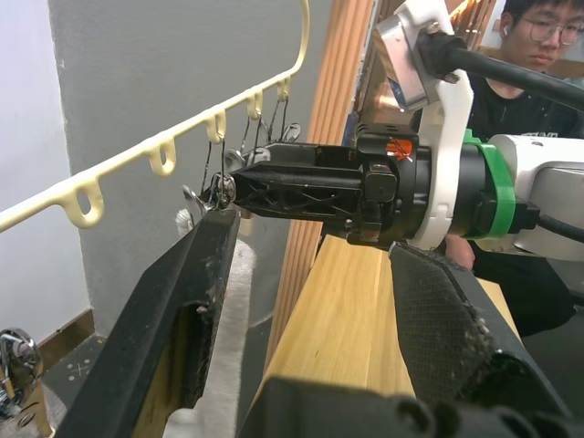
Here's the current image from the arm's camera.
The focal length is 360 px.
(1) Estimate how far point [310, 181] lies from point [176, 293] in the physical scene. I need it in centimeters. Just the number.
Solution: 9.0
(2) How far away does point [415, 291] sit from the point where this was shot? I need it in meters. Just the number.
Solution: 0.087
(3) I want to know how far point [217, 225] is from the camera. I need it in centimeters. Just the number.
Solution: 8.2
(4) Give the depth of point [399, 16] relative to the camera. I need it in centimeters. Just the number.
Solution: 12.4
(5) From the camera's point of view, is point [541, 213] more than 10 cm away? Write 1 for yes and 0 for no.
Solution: 1
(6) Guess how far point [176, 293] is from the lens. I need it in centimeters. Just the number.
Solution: 6.5
